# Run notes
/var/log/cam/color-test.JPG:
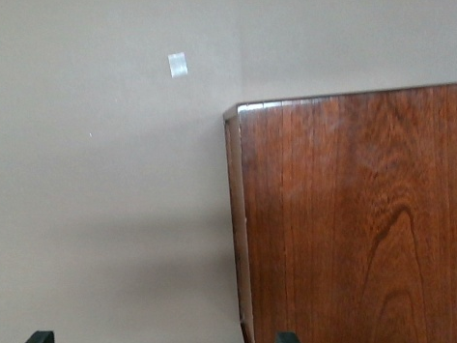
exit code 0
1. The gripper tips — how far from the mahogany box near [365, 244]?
0.281 m.
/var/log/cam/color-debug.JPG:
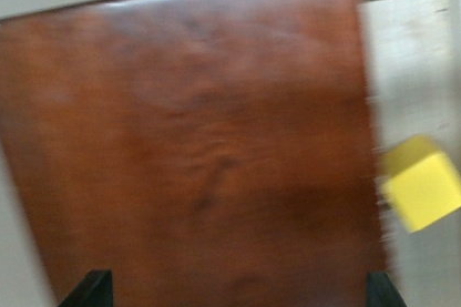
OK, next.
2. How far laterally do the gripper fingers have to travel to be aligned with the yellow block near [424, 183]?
0.144 m to the right.
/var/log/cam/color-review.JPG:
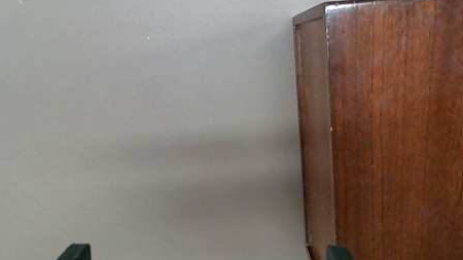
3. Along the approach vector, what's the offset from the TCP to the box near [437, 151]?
0.200 m.
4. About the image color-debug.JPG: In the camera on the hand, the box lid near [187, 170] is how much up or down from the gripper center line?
0.017 m up.
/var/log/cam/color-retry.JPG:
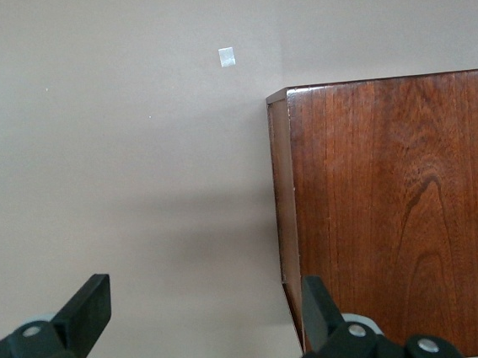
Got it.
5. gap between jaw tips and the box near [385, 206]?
0.278 m.
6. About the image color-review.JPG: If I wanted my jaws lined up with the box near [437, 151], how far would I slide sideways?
0.196 m to the right.
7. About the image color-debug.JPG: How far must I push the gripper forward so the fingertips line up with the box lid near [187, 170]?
0.124 m.
